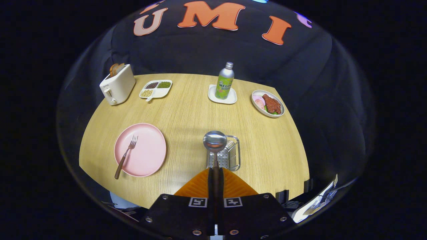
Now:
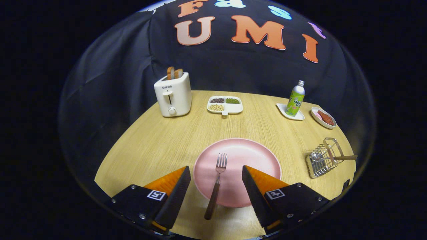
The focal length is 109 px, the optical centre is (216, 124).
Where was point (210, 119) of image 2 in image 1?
[139, 104]
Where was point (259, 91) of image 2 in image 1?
[204, 71]
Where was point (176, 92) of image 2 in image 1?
[113, 88]
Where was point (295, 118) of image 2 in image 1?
[222, 102]
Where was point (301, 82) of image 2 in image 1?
[228, 64]
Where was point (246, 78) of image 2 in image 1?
[190, 59]
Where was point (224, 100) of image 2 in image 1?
[157, 85]
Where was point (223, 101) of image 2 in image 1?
[156, 86]
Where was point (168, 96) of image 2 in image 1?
[109, 92]
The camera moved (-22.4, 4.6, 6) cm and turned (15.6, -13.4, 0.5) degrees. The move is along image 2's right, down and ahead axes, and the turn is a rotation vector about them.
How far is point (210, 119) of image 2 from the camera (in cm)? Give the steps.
In image 1: (139, 104)
Lens distortion: too large to triangulate
Depth by eye ≈ 42.2 cm
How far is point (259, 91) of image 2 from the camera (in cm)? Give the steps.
In image 1: (204, 71)
Lens distortion: too large to triangulate
Depth by eye ≈ 70.6 cm
